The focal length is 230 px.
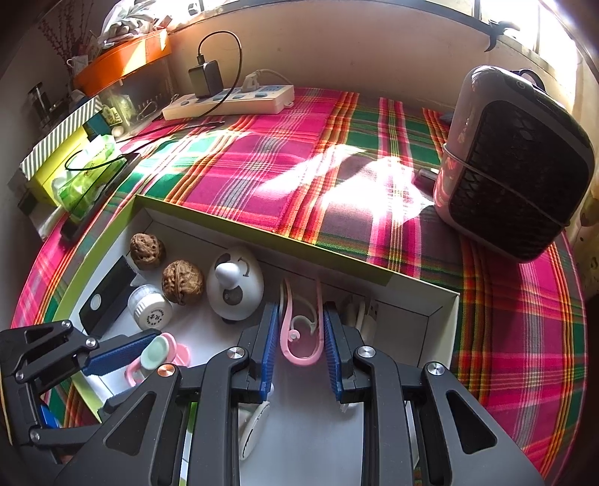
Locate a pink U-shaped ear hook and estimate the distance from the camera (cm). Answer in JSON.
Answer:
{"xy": [302, 360], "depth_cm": 10.2}

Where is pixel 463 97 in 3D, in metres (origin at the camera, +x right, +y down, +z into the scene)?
(0.103, -0.096, 0.091)

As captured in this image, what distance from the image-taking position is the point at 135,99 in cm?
34.0

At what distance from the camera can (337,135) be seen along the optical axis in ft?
0.796

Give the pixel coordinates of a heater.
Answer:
(516, 164)

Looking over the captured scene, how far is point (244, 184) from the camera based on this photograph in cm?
19.9

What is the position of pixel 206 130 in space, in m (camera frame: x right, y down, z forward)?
(-0.131, -0.173, 0.281)

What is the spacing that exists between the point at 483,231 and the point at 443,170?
54 millimetres

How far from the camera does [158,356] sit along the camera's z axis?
98 millimetres

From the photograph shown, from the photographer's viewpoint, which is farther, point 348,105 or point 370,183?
point 348,105

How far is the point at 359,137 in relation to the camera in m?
0.238

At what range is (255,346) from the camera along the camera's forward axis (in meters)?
0.084

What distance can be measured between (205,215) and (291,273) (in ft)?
0.213

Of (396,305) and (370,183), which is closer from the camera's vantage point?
(396,305)

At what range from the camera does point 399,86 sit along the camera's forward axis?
309 mm

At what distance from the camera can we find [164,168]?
0.237m

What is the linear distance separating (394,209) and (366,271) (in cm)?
8.7

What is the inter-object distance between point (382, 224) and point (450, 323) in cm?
9.4

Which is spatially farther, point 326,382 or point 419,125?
point 419,125
